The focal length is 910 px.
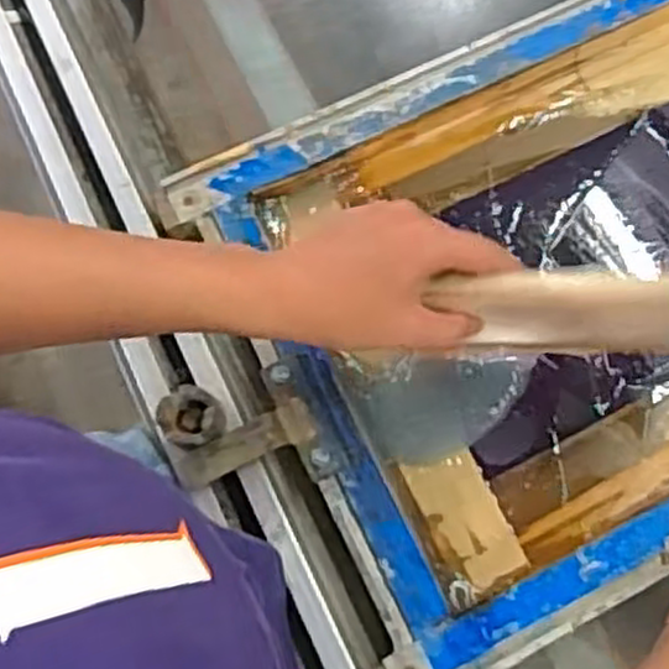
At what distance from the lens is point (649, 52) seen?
0.67 metres

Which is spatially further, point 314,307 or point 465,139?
point 465,139

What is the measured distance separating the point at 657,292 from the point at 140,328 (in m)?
0.26

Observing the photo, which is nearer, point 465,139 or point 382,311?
point 382,311

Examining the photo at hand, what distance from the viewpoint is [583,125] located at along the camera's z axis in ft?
2.17

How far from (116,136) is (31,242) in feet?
0.99

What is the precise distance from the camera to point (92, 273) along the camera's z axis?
17.46 inches

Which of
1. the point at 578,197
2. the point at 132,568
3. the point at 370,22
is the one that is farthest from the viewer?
the point at 370,22

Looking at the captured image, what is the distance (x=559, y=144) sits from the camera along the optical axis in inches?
26.04

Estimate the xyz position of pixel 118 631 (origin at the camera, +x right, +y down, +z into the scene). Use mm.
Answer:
(-71, 100, 333)

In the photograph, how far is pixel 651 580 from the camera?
54.3 cm

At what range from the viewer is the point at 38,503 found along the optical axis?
1.139 ft

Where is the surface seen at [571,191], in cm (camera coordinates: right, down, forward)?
(17.3, -10.5, 64.5)

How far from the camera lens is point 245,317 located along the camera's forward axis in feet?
1.51

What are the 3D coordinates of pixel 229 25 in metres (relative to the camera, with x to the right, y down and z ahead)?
(-0.080, -0.245, 0.735)

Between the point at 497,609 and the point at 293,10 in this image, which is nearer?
the point at 497,609

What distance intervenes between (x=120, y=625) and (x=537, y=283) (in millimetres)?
264

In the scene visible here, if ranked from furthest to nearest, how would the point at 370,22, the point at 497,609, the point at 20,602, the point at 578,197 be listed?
the point at 370,22 > the point at 578,197 > the point at 497,609 > the point at 20,602

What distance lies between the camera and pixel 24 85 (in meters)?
0.73

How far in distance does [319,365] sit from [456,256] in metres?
0.16

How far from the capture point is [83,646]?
31.9 cm

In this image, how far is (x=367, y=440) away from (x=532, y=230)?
18.8 cm

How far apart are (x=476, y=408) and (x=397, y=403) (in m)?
0.05
